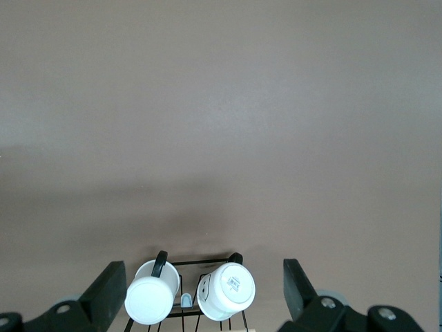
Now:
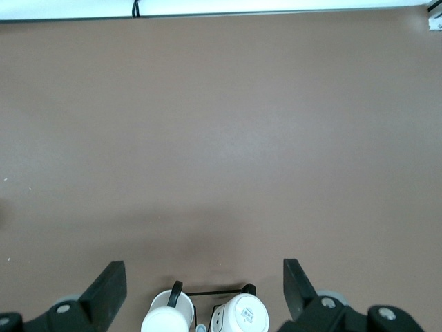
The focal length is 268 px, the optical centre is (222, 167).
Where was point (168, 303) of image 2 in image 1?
[152, 273]
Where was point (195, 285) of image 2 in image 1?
[180, 254]
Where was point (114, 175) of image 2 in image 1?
[93, 142]
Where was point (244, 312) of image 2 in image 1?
[230, 281]
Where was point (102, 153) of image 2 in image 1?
[78, 118]
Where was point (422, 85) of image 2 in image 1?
[421, 47]
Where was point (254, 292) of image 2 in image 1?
[241, 261]
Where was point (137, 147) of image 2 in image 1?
[117, 112]
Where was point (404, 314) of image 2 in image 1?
on the gripper
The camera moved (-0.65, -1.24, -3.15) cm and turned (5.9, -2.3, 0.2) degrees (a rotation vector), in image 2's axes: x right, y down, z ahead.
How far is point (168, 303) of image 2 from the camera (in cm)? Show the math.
In image 1: (152, 273)
Lens distortion: small
With the camera's turn undone = (152, 273) rotated by (-5.9, 2.3, -0.2) degrees = (161, 305)
Disparity in x = 161 - 168 = -7 px, too small to triangulate
Estimated depth ≈ 49.6 cm
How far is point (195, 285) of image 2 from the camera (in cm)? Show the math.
In image 1: (180, 254)
Lens distortion: small
With the camera's turn undone = (180, 254) rotated by (-5.9, 2.3, -0.2) degrees = (190, 285)
Disparity in x = 190 - 195 = -5 px, too small to triangulate
Estimated depth ≈ 63.5 cm
